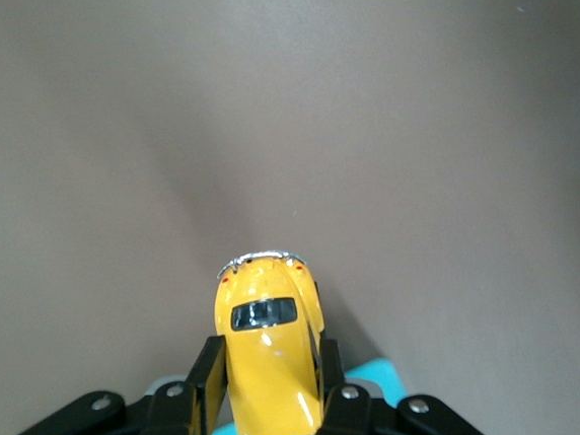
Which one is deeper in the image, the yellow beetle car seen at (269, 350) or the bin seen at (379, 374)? The bin, I'd say.
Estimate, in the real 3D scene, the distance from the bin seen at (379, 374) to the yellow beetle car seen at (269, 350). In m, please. Around 0.219m, point to point.
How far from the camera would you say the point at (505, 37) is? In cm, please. About 30.5cm from the camera.
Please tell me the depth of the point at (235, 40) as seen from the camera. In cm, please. I'd estimate 32.2cm.
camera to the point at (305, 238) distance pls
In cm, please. The camera is 33.0cm from the point at (305, 238).
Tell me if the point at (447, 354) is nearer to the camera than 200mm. No.
